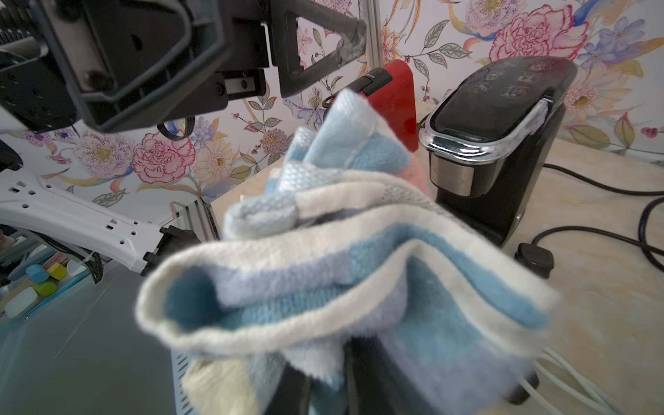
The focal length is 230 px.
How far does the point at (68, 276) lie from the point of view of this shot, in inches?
24.3 in
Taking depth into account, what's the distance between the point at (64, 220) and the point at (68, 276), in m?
0.480 m
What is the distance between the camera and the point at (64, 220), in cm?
31.3 cm
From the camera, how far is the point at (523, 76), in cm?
26.5 cm
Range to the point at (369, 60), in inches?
31.7 in
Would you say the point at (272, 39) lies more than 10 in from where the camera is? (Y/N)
N
